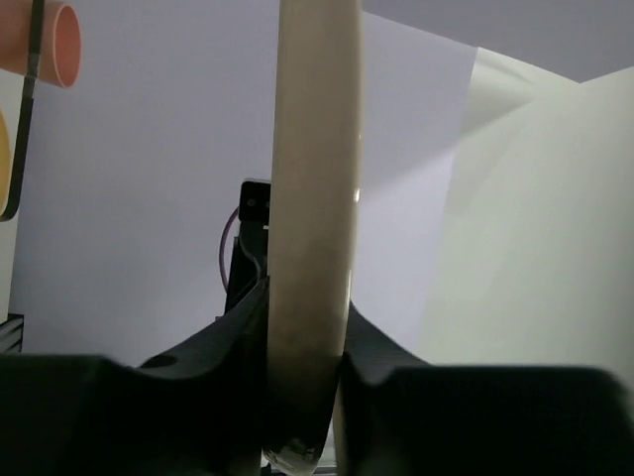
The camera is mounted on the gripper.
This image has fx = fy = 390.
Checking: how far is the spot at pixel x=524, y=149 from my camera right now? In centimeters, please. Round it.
About 106 cm
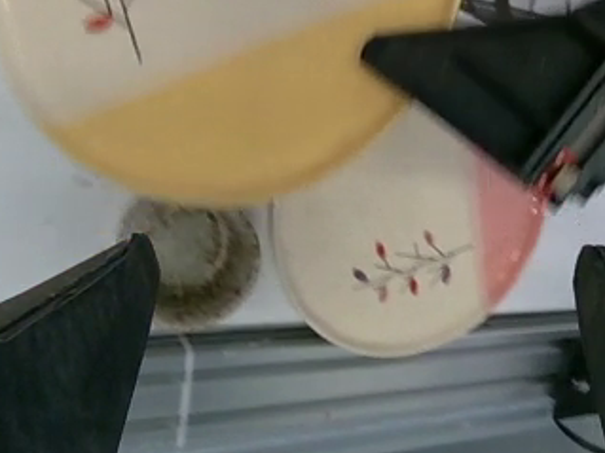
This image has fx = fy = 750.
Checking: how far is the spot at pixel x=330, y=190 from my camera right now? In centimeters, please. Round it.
About 45 cm
